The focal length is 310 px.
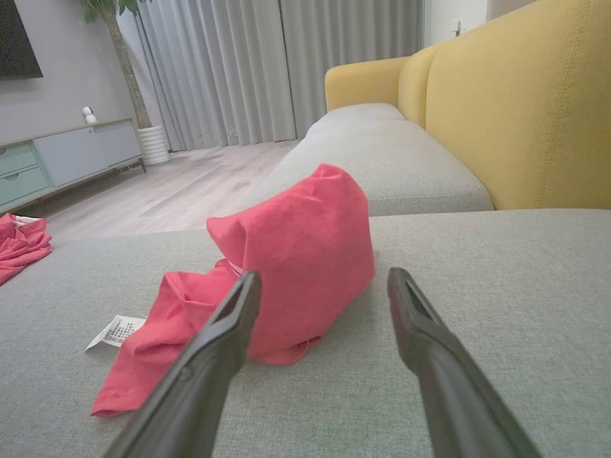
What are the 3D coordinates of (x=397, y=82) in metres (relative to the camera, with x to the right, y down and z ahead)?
(0.746, -1.185, 2.603)

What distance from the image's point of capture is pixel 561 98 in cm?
47.9

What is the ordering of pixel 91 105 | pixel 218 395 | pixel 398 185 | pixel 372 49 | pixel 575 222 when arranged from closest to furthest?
1. pixel 218 395
2. pixel 575 222
3. pixel 398 185
4. pixel 91 105
5. pixel 372 49

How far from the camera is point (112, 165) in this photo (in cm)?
270.1

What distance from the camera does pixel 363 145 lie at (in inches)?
39.71

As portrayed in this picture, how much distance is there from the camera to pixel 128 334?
0.872ft

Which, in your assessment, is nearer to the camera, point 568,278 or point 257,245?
point 257,245

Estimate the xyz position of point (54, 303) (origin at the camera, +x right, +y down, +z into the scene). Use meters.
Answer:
(-0.276, 0.082, 0.345)

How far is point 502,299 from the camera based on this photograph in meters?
0.25

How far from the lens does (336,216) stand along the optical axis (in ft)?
0.65

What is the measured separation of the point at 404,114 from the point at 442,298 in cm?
202.9

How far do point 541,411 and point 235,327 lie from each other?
0.19 meters

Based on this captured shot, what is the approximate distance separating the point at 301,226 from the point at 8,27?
3123 millimetres

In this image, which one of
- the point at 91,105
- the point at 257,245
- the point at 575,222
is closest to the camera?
the point at 257,245

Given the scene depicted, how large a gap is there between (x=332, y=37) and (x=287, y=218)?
3.77 meters

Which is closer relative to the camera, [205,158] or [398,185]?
[398,185]

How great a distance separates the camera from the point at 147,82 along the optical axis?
11.618 ft

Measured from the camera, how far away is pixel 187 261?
0.39 metres

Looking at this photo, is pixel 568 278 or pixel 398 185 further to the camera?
pixel 398 185

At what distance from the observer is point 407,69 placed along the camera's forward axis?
6.803 ft

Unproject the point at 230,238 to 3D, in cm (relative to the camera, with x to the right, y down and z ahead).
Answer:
(-5.3, 0.7, 22.6)

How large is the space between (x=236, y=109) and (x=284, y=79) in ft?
2.11

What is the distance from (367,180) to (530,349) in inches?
21.21
